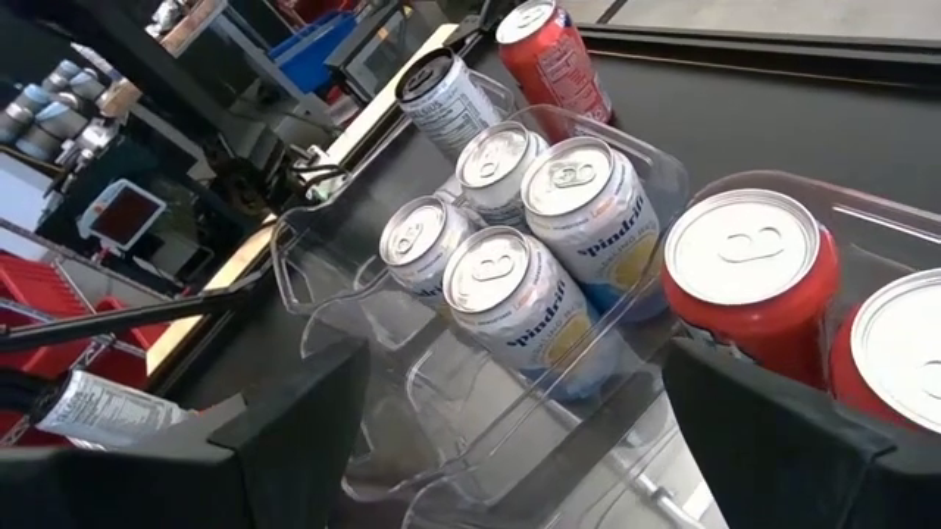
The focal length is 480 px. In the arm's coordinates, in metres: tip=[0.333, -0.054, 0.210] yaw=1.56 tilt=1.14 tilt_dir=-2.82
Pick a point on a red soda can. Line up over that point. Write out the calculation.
Red soda can: pixel (884, 353)
Spot straight below the gripper: (731, 511)
Offset right in the image ≈ 0.076 m
Offset up in the image ≈ 0.016 m
Image right, in the arm's axes = (cos(yaw), sin(yaw)) = (cos(1.56), sin(1.56)) = (0.011, 1.000)
Image up, in the arm's axes = (-sin(yaw), cos(yaw)) = (-1.000, 0.011)
Move = offset right * image right + offset up * image up = 0.076 * (0.011, 1.000) + 0.016 * (-1.000, 0.011) = (-0.015, 0.076) m
Goal = tip + move = (0.333, -0.054) + (-0.015, 0.076) = (0.318, 0.022) m
Distance to move = sqrt((-0.015)^2 + 0.076^2) = 0.077 m
Lined up to begin with (within 0.02 m)? 0.077 >= 0.02, so no
